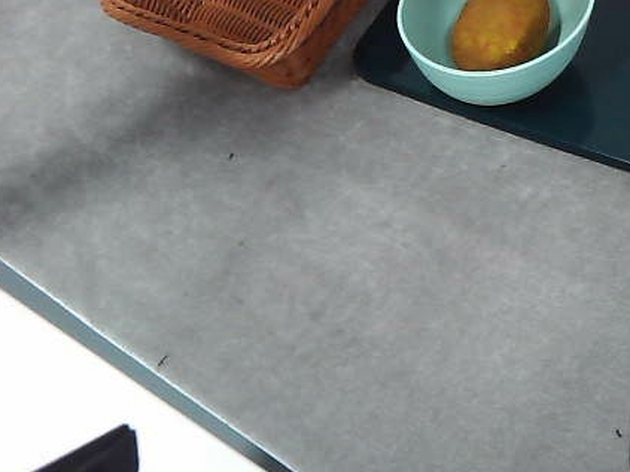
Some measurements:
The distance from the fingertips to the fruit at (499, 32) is 0.353 meters.
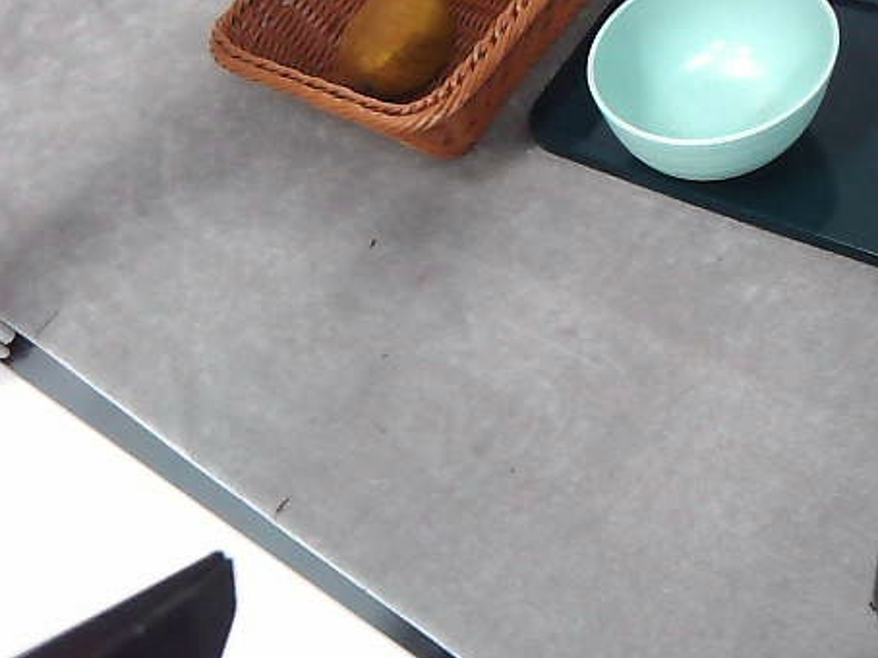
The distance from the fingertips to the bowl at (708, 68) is 0.413 meters.
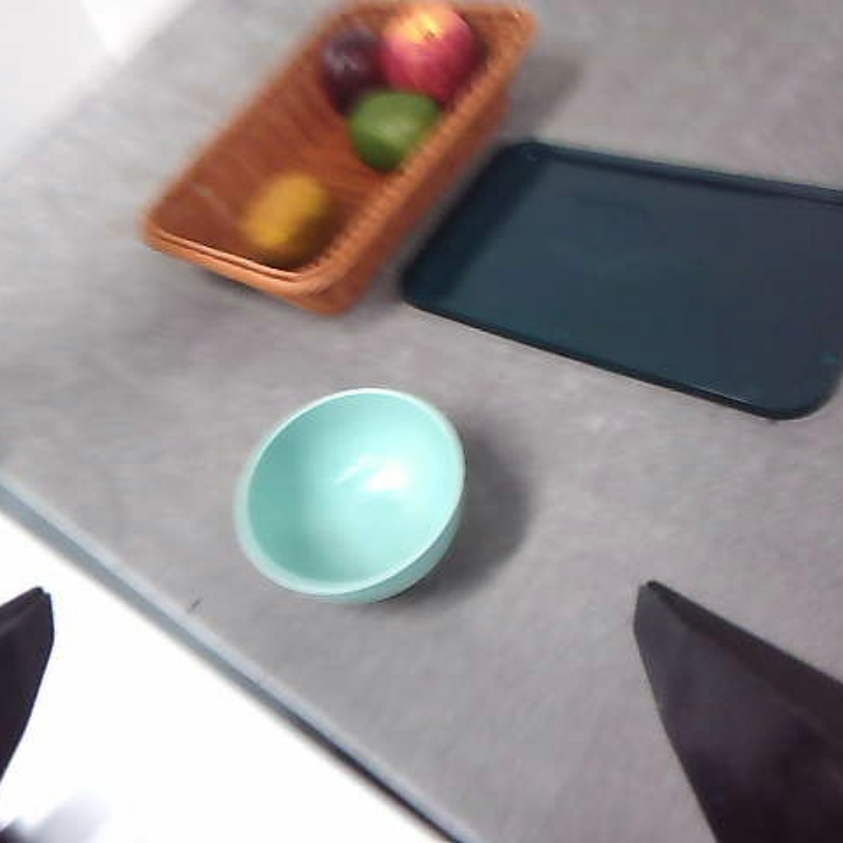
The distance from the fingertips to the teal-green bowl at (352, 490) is 0.324 meters.
